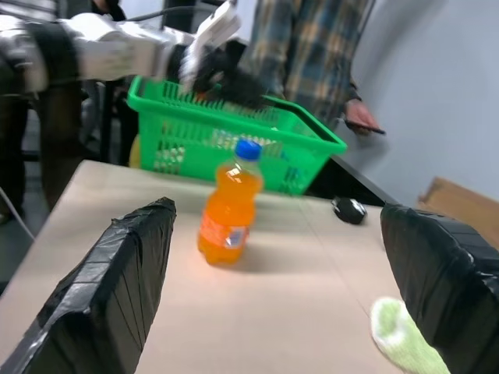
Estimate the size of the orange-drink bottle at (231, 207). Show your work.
Physical span ≈ 15.6 cm
Endpoints: (214, 263), (252, 141)
Apparent span = √((252 − 214)² + (263 − 141)²) = 128 px
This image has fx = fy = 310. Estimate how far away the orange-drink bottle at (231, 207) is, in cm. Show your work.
Depth = focal length × physical span ÷ apparent span = 310 × 15.6 ÷ 128 = 37.8 cm
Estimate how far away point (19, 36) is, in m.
0.269
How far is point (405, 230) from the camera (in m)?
0.087
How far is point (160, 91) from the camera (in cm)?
71.0
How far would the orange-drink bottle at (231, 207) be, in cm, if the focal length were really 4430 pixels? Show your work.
Depth = focal length × physical span ÷ apparent span = 4430 × 15.6 ÷ 128 = 539.9 cm
